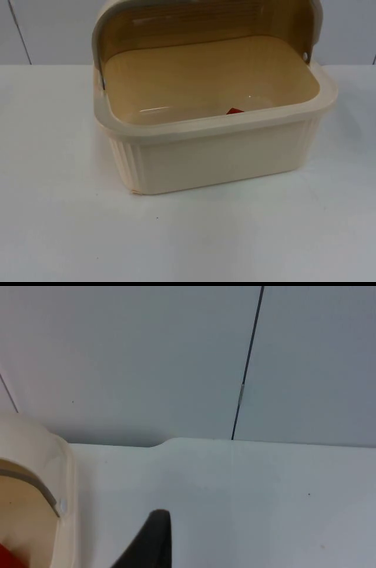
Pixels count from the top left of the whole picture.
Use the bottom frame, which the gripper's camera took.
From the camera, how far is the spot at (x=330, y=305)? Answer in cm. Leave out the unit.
46.3
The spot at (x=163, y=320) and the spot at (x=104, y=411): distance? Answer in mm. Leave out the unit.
232
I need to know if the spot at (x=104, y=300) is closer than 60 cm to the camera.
yes
